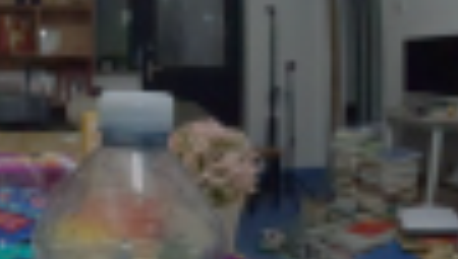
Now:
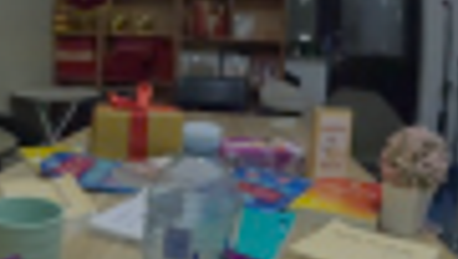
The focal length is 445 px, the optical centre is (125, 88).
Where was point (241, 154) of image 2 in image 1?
[1, 173]
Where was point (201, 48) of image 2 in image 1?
[5, 66]
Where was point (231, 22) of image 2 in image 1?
[36, 38]
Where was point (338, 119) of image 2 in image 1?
hidden
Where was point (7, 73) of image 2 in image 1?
out of view
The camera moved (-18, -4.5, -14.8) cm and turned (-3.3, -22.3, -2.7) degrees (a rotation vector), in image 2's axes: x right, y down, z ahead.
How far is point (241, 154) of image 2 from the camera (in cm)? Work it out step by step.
In image 1: (1, 173)
Lens distortion: too large to triangulate
Depth by eye ~ 97.0 cm
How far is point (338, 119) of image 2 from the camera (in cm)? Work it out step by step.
In image 1: hidden, so can't triangulate
Depth by eye ~ 90.1 cm
